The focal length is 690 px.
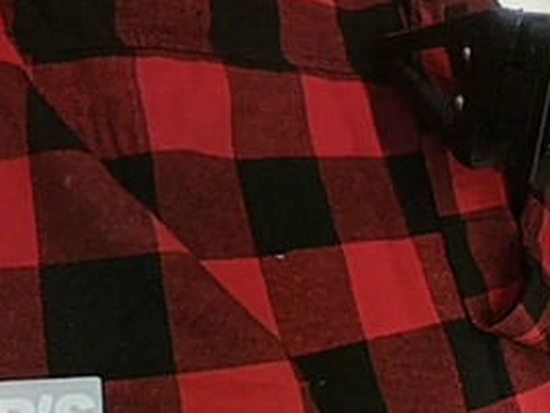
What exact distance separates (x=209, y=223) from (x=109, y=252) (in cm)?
5.1

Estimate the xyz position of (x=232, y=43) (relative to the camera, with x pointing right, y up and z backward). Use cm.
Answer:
(-1.7, 6.6, -27.5)

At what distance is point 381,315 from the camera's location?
275mm

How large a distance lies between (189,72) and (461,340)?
6.39 inches

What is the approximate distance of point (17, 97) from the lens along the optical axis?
0.705 feet

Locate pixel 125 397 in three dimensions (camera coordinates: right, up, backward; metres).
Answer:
(-0.045, -0.056, -0.195)

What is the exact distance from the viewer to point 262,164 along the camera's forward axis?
0.268 meters

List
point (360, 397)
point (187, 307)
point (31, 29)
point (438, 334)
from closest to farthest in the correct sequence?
point (187, 307) → point (31, 29) → point (360, 397) → point (438, 334)

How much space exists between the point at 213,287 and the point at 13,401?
6.9 centimetres

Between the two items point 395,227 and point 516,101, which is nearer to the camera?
point 516,101

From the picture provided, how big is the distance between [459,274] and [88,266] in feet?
0.568

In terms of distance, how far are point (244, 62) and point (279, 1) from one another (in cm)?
4.0

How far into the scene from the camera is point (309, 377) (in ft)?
0.812

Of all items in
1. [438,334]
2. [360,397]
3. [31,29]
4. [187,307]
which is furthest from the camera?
[438,334]

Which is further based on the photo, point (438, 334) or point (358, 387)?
point (438, 334)

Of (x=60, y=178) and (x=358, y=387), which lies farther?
(x=358, y=387)

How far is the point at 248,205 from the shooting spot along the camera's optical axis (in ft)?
0.849

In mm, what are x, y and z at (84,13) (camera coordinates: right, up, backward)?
(-69, 72, -240)

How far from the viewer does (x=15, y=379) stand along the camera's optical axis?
0.611ft

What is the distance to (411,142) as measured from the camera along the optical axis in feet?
1.046

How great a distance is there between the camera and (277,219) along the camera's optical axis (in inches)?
10.40

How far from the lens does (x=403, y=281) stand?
0.288 metres
